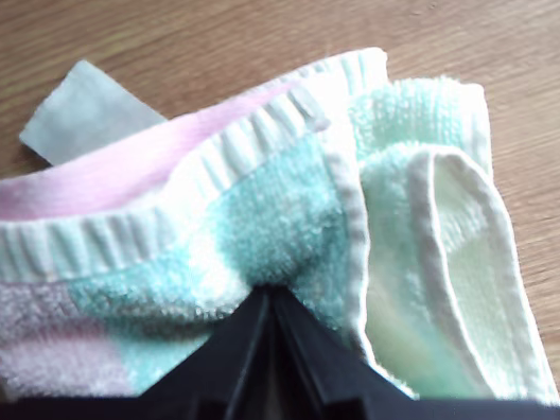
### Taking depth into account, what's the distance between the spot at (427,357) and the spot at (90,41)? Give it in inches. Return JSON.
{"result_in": 4.5}

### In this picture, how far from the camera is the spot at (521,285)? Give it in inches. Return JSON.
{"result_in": 4.8}

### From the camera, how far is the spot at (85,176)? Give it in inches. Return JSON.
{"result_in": 4.6}

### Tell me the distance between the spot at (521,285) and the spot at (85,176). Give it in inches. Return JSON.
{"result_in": 4.3}

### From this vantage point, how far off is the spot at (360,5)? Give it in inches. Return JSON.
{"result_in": 4.9}

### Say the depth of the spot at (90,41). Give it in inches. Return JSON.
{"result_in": 4.8}

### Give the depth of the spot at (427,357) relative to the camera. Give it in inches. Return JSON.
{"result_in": 4.5}

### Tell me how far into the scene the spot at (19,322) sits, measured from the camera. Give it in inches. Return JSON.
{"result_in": 4.4}

